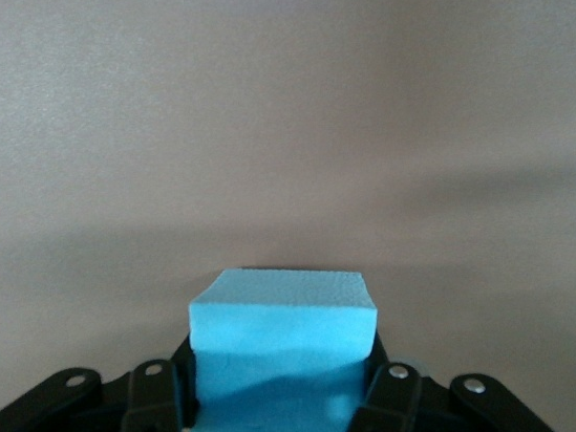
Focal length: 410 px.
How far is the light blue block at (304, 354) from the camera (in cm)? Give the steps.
True size: about 5.2 cm
Opposite edges: (196, 354), (367, 354)
Apparent size = 367 - 196 = 171 px
Distance = focal length * true size / apparent size = 410 * 5.2 / 171 = 12.5 cm
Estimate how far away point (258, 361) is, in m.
0.124
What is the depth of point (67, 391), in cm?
10.2
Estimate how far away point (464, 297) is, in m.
0.182
